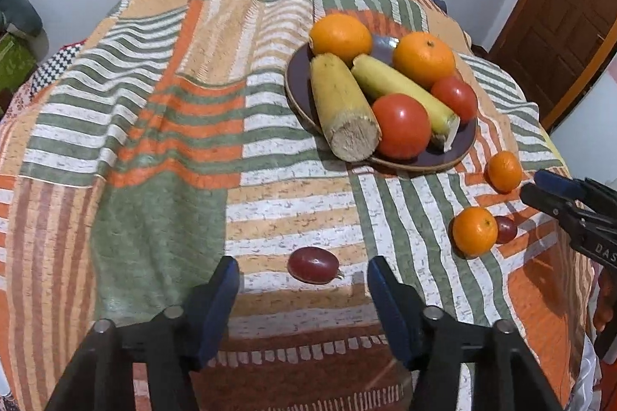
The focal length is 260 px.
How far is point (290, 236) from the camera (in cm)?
15.9
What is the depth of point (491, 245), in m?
0.145
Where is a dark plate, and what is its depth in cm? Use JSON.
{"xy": [299, 91], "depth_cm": 21.0}
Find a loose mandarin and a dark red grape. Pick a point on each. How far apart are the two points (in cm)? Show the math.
Loose mandarin: pixel (504, 171), depth ≈ 18.0 cm
Dark red grape: pixel (314, 266), depth ≈ 13.5 cm
Gap across the image ≈ 18.0 cm
Depth gap = 18.0 - 13.5 = 4.5 cm
Total distance = √(gap across the image² + depth gap²) = √(18.0² + 4.5²) = 18.6 cm
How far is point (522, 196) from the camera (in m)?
0.161
